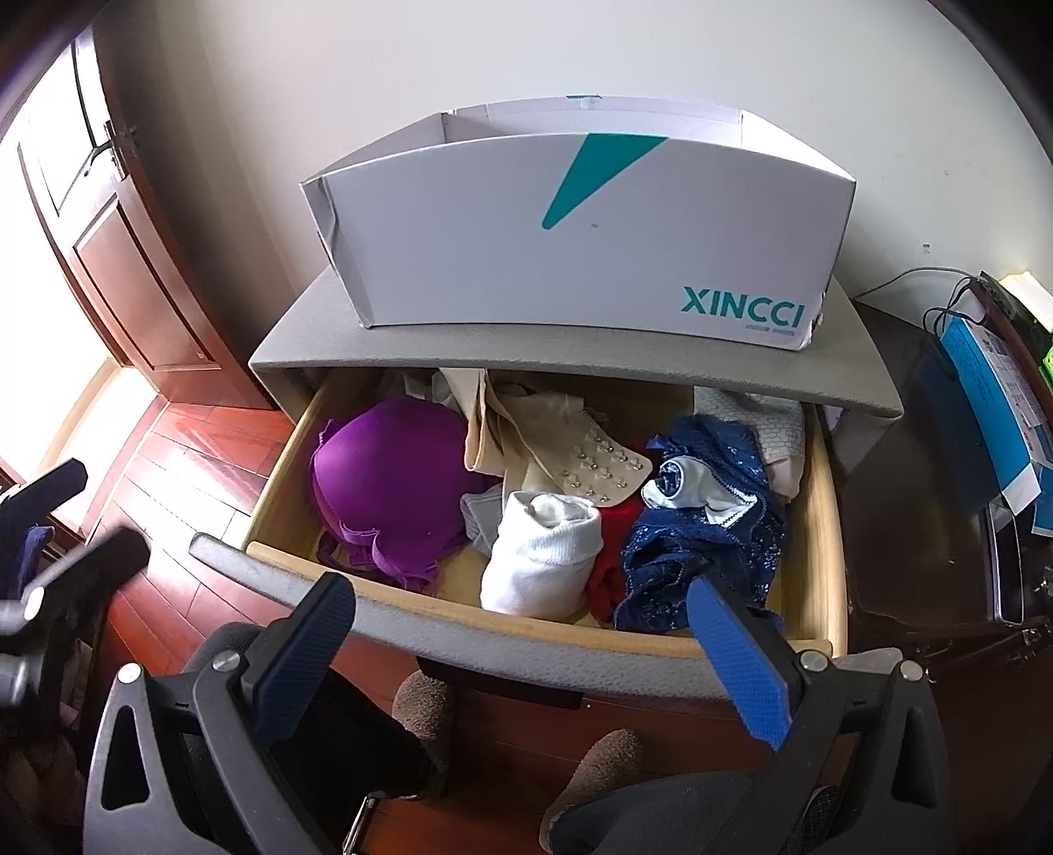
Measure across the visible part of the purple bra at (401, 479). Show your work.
Actual size ≈ 12.8 cm
Opposite edges: (351, 543), (456, 413)
Size in the image = sqrt((456 - 351)^2 + (543 - 413)^2) = 167 px
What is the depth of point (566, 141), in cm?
13.8
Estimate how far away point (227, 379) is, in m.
1.041
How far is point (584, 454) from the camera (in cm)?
29.2
